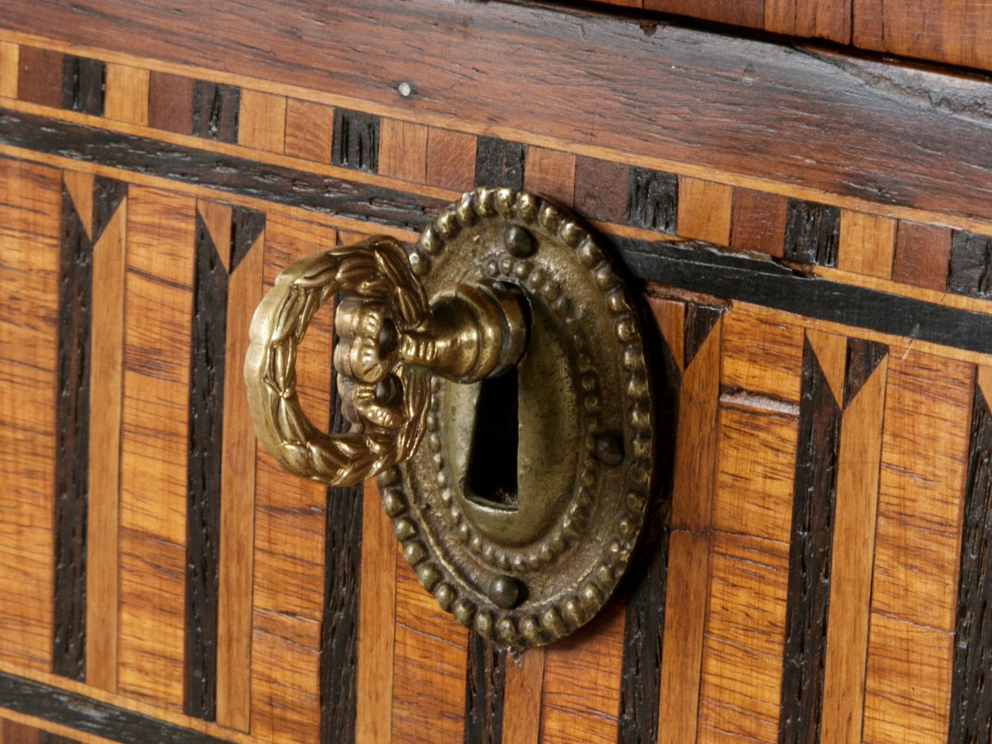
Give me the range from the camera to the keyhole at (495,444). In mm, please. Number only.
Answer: 464
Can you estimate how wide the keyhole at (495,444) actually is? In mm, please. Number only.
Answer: 6
